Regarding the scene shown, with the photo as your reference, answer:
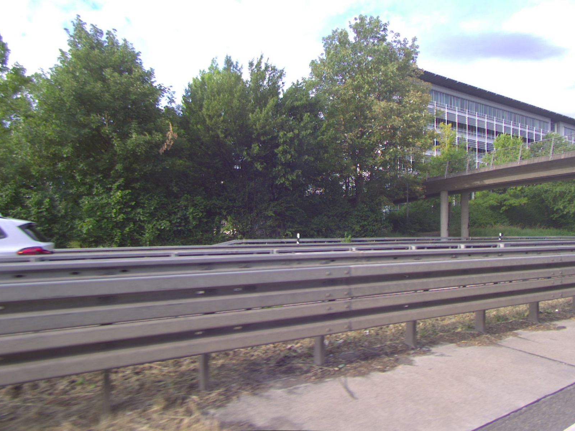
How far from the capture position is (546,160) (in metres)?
21.8

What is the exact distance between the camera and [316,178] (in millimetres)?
24195

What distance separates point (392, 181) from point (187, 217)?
55.4 feet

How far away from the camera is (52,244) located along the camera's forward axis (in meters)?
5.59

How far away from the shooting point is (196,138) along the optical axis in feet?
60.2

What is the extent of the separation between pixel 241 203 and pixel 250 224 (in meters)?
1.37

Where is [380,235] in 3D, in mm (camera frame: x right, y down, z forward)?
(6211, 1322, 23859)

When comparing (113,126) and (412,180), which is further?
(412,180)

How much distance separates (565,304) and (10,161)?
23712 mm

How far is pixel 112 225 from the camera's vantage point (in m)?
17.4

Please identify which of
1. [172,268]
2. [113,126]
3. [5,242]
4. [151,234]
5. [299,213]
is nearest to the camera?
[172,268]

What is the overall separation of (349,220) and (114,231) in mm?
14761

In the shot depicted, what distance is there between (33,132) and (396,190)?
2411cm

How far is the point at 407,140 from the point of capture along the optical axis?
24.7 meters

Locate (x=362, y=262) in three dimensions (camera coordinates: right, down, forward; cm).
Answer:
(81, 48, 384)

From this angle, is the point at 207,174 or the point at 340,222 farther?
the point at 340,222

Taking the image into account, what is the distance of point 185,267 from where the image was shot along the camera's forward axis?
9.78 feet

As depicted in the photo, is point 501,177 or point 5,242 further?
point 501,177

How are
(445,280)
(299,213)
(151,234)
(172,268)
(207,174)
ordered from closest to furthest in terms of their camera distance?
(172,268)
(445,280)
(151,234)
(207,174)
(299,213)

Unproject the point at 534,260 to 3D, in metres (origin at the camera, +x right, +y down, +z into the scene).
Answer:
(3.58, 0.62, 5.19)

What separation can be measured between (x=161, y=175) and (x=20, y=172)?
6.18 metres

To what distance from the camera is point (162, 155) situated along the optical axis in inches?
685

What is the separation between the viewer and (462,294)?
445cm
